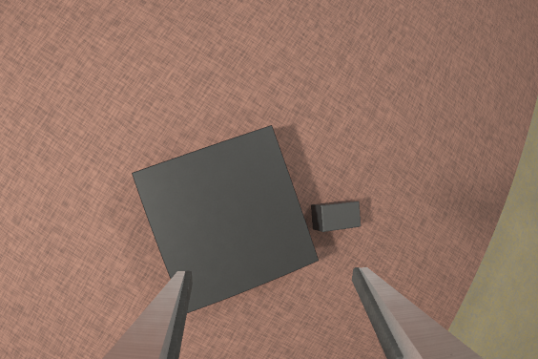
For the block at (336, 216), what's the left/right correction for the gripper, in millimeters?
77 millimeters to the right
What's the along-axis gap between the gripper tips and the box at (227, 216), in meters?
about 0.195 meters
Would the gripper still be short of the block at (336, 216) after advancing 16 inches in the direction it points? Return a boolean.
false
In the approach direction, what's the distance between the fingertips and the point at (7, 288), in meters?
about 0.172 meters
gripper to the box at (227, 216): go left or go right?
left
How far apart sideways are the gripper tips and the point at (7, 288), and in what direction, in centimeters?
23.5 centimeters to the left
